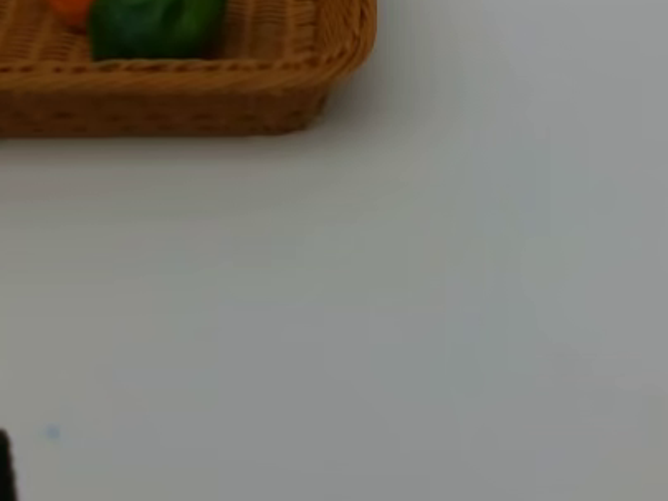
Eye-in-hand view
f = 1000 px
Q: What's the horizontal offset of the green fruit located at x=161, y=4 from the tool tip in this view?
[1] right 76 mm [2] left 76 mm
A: 2
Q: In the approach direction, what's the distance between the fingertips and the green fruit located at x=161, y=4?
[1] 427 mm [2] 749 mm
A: 1
